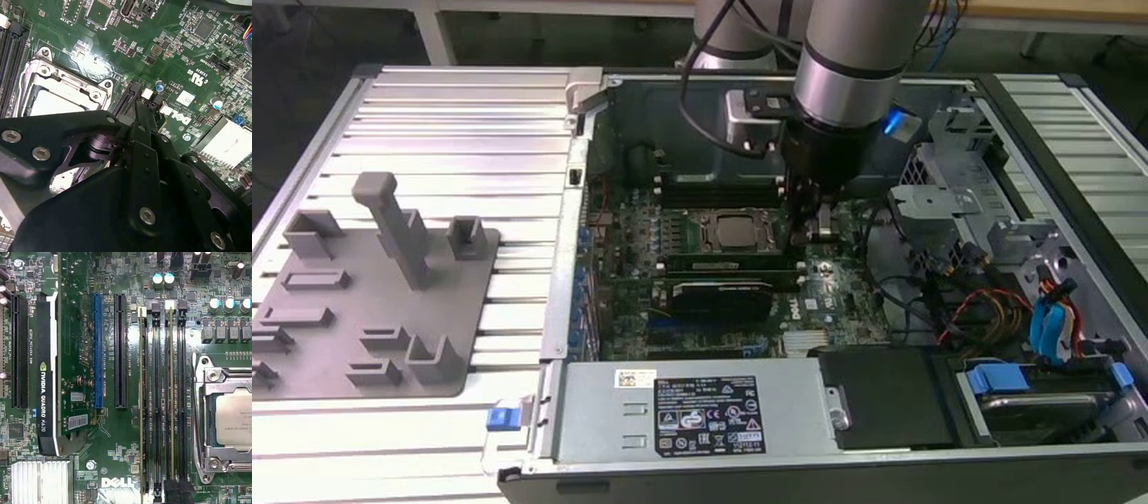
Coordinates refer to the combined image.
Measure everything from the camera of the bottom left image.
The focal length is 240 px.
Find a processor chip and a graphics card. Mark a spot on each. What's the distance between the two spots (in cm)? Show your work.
Processor chip: pixel (243, 422), depth ≈ 18.7 cm
Graphics card: pixel (47, 390), depth ≈ 12.4 cm
Difference across the image ≈ 12.6 cm
Depth difference = 18.7 - 12.4 = 6.3 cm
Total distance = sqrt(difference across the image^2 + depth difference^2) = sqrt(12.6^2 + 6.3^2) = 14.1 cm
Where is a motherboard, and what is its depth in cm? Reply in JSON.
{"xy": [117, 482], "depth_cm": 19.3}
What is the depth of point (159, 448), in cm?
19.1
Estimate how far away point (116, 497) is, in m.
0.193
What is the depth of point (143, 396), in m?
0.189
